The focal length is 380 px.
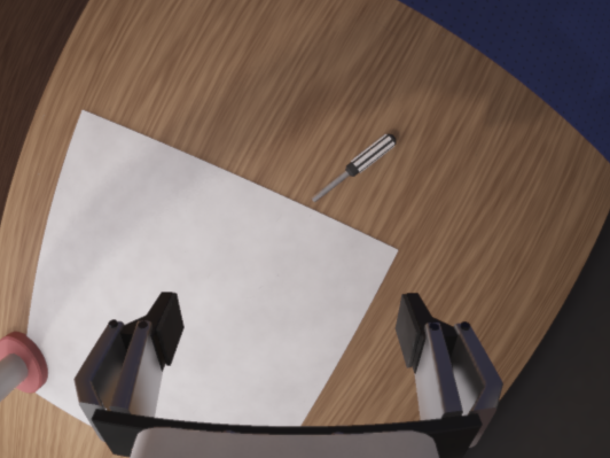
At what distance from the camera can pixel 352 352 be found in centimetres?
40.8

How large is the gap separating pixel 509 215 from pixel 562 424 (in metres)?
0.285

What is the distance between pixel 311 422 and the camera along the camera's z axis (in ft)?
1.389

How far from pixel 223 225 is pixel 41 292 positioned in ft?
0.862

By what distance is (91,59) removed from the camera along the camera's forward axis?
1.159 ft

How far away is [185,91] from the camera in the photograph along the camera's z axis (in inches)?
14.27

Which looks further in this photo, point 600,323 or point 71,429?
point 71,429

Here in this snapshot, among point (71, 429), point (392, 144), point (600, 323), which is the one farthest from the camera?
point (71, 429)

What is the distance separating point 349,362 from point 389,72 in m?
0.319

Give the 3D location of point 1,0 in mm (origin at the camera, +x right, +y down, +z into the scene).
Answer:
(-493, -383, 395)

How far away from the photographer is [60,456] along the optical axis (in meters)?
0.439

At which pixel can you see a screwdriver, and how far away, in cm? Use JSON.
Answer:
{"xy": [360, 162], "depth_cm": 36.2}

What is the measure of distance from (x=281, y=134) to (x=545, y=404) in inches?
19.33

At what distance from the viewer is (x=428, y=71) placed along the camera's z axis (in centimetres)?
36.1

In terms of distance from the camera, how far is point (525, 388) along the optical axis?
462 mm

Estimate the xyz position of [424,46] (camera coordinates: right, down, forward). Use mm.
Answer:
(128, -195, 357)

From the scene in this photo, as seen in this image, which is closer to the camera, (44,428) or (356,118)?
(356,118)

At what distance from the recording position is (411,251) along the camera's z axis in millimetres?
391
